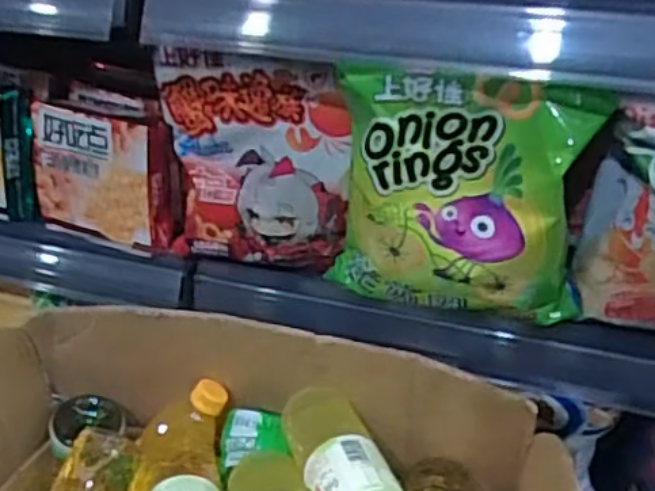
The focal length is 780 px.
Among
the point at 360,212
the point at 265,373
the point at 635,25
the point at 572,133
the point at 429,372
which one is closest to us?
the point at 635,25

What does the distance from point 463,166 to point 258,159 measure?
160 millimetres

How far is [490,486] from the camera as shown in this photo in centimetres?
63.3

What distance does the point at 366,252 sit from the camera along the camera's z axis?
0.560 meters

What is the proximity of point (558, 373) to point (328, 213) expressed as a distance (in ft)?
0.683

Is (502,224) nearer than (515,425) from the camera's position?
Yes

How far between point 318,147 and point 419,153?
0.093 meters

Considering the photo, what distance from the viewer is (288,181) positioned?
1.905 feet

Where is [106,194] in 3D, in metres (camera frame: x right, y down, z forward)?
(-0.188, -0.043, 0.660)

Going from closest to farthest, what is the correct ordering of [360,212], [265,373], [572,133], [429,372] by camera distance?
[572,133] < [360,212] < [429,372] < [265,373]

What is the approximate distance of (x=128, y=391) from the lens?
718 mm

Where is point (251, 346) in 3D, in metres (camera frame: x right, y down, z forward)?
(-0.064, 0.086, 0.659)

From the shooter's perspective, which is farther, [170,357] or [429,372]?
[170,357]

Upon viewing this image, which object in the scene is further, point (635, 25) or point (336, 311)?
point (336, 311)

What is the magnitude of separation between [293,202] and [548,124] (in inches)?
7.79

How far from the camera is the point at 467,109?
19.22 inches

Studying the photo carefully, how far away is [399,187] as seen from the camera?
20.34 inches

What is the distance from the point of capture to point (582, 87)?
0.458m

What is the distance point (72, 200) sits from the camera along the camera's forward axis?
67.8 cm

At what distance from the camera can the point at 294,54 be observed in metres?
0.489

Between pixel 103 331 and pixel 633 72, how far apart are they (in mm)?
461

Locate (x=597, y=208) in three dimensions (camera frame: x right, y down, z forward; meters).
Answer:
(0.187, -0.026, 0.553)

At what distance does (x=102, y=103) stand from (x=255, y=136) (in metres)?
0.191
